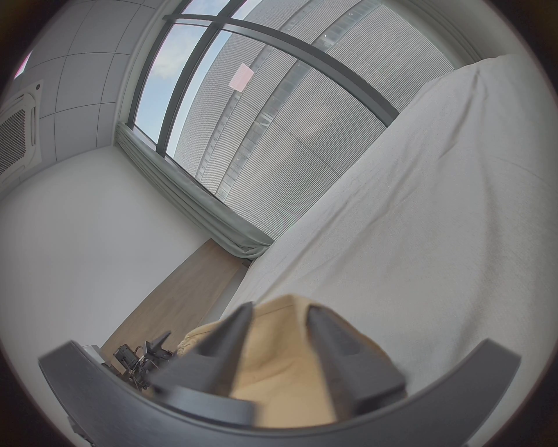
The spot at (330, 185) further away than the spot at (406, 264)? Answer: Yes
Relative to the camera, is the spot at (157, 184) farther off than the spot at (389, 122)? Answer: Yes
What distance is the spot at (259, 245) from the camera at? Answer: 1.344 m
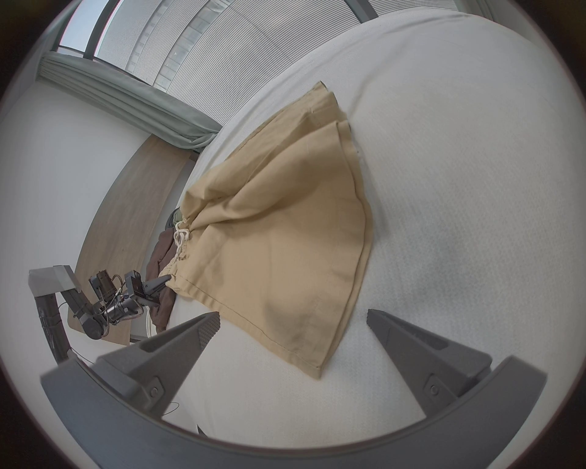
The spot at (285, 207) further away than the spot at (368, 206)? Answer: Yes
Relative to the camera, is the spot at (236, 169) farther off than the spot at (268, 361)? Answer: Yes
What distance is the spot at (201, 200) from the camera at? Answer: 0.256 m
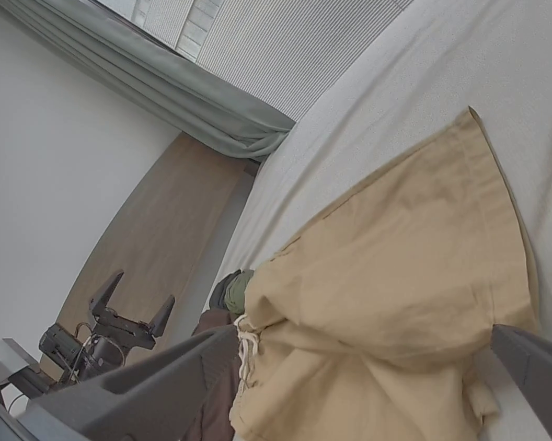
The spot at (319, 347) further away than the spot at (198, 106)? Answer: No
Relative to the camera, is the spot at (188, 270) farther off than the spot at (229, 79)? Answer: No
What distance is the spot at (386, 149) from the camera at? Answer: 0.350 m
